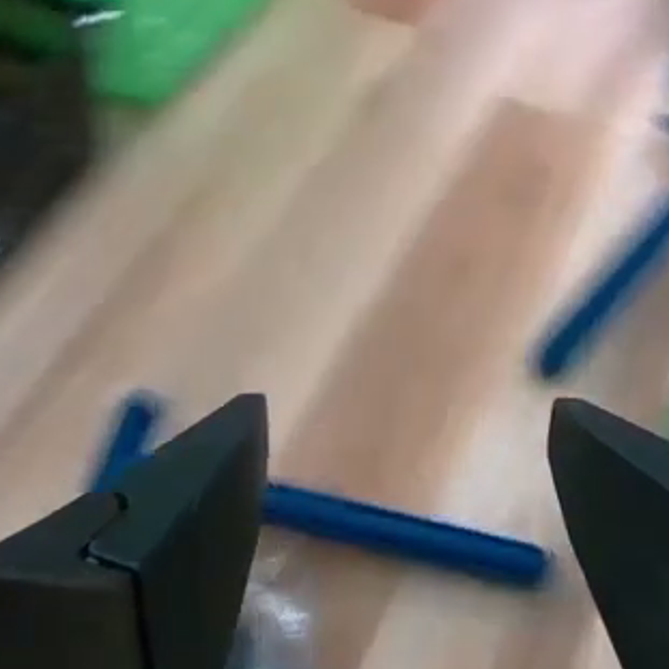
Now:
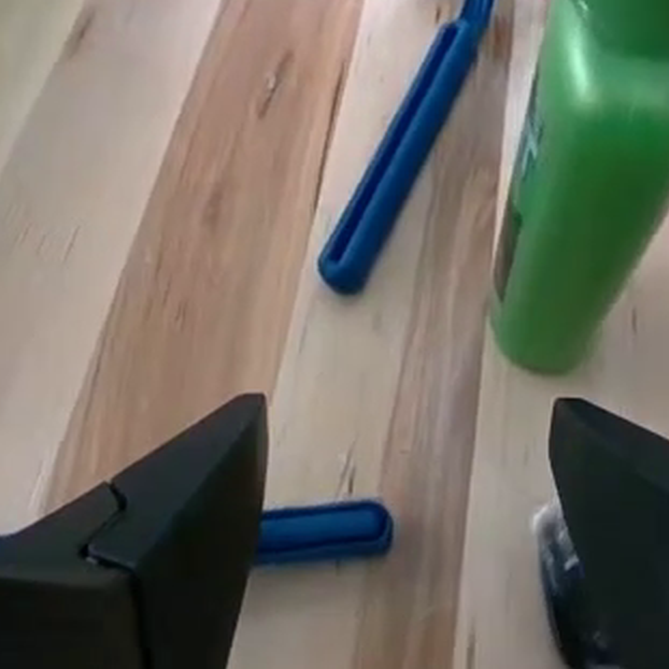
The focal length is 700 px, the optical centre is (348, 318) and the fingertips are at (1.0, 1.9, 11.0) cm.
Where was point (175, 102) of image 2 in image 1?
[438, 177]
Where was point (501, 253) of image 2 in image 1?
out of view
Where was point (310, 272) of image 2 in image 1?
[520, 354]
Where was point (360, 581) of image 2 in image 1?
[512, 605]
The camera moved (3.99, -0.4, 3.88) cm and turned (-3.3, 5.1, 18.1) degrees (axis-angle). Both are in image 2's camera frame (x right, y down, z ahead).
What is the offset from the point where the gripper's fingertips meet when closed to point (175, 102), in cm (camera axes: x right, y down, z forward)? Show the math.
Same point in image 1: (438, 177)
Lens distortion: small
With the camera's turn undone = (438, 177) rotated by (3.3, -5.1, -18.1) degrees = (322, 124)
Shift in x = 322 - 175 = 147 px
Pixels from centre = 322 - 348 = -26 px
Depth = (focal length * move right - pixels from centre * move ahead) / shift = (700 * 3.99 - (-26) * 3.88) / 147 = (2793 - (-100.88)) / 147 = 2893.88 / 147 = 19.7 cm
Right of the camera = (x - centre x) * depth / focal length = (175 - 348) * 19.7 / 700 = -4.9 cm
Down from the camera = (y - centre y) * depth / focal length = (102 - 318) * 19.7 / 700 = -6.1 cm
Offset = (right, down, depth) - fingertips = (-4.9, -6.1, 19.7) - (1.0, 1.9, 11.0) = (-5.9, -8.0, 8.7) cm
Between the fingers? no
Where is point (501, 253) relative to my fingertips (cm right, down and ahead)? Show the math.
Same point in image 1: out of view, so can't triangulate
Depth by eye ~ 13.2 cm
Right of the camera = (x - centre x) * depth / focal length = (501 - 348) * 13.2 / 700 = 2.9 cm
Down from the camera = (y - centre y) * depth / focal length = (253 - 318) * 13.2 / 700 = -1.2 cm
Offset = (right, down, depth) - fingertips = (2.9, -1.2, 13.2) - (1.0, 1.9, 11.0) = (1.9, -3.1, 2.2) cm
Between the fingers? no
